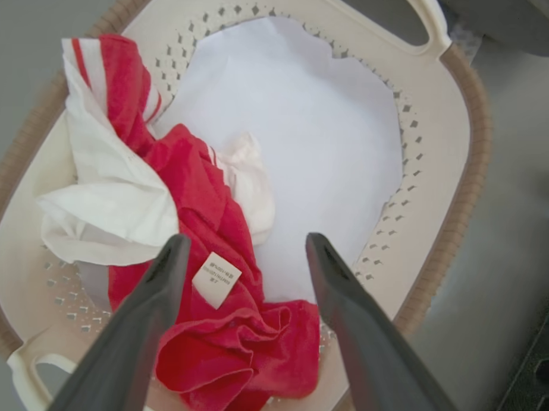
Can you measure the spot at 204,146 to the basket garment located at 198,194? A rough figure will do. approx. 4 centimetres
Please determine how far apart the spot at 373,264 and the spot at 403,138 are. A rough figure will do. approx. 11 centimetres
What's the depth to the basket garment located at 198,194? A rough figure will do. approx. 20 centimetres
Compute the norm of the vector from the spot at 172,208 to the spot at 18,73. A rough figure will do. approx. 29 centimetres
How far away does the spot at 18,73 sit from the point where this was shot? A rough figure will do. approx. 28 centimetres
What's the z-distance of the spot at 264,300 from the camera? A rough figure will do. approx. 24 centimetres
